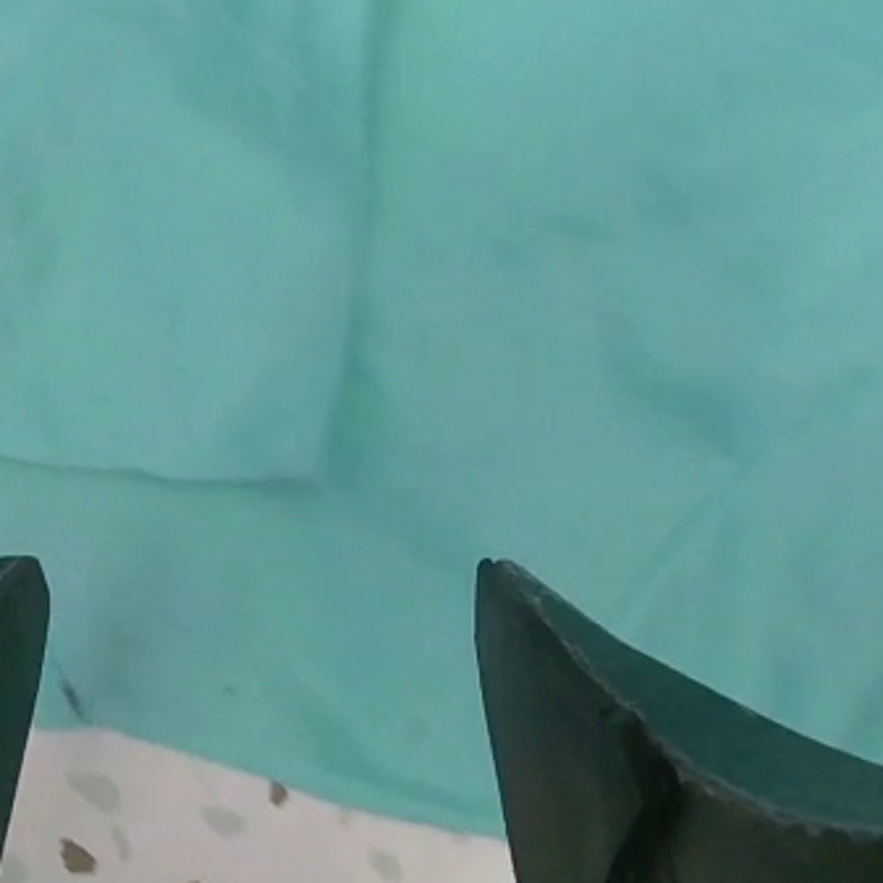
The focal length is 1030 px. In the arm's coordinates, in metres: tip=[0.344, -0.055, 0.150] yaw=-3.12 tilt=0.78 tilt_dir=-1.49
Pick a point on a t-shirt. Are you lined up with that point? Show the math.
T-shirt: pixel (509, 169)
Spot straight below the gripper: (305, 465)
Gap right in the image: about 0.056 m
Gap up in the image: about 0.083 m
Image right, in the arm's axes = (cos(yaw), sin(yaw)) = (cos(-3.12), sin(-3.12)) = (-1.000, -0.022)
Image up, in the arm's axes = (-sin(yaw), cos(yaw)) = (0.022, -1.000)
Move = gap right * image right + gap up * image up = 0.056 * (-1.000, -0.022) + 0.083 * (0.022, -1.000) = (-0.054, -0.084) m
Goal = tip + move = (0.344, -0.055) + (-0.054, -0.084) = (0.290, -0.139) m
Length of the move = sqrt((-0.054)^2 + (-0.084)^2) = 0.100 m
Lined up (within 0.02 m)? 0.100 >= 0.02, so no
